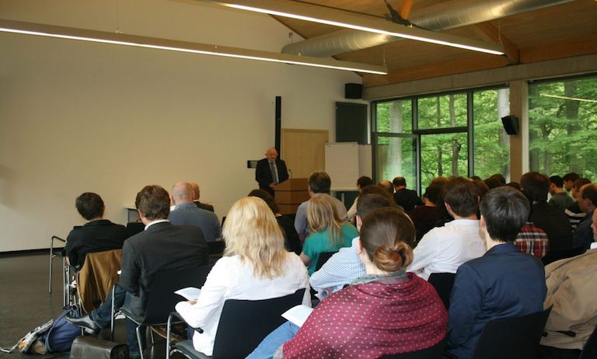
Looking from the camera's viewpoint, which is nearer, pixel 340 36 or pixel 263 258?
pixel 263 258

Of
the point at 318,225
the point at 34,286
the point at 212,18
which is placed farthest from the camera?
the point at 212,18

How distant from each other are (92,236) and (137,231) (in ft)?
4.17

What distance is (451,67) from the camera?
11.3 m

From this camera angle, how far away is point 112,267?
426 centimetres

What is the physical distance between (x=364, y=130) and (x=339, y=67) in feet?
12.1

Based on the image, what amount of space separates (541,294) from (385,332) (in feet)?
3.13

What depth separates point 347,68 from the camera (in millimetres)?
10000

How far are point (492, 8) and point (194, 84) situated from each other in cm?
574

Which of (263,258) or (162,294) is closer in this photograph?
(263,258)

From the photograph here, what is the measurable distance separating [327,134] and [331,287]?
32.0 ft

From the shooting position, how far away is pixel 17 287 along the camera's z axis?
6711mm

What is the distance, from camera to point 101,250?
4.51 meters

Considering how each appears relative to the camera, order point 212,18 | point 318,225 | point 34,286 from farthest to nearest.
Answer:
point 212,18 → point 34,286 → point 318,225

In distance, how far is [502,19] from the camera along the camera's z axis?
9.45 metres

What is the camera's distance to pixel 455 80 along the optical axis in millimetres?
11281

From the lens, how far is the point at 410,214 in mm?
5746

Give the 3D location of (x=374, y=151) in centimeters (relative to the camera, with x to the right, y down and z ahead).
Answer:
(167, -63, 1273)

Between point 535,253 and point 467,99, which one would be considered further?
point 467,99

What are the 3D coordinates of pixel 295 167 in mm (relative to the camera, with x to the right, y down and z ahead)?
(-75, -257, 12289)

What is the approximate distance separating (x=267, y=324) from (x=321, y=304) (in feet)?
2.90

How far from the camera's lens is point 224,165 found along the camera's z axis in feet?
37.5

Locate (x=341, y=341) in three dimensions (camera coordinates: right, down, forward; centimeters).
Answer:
(13, 49, 175)
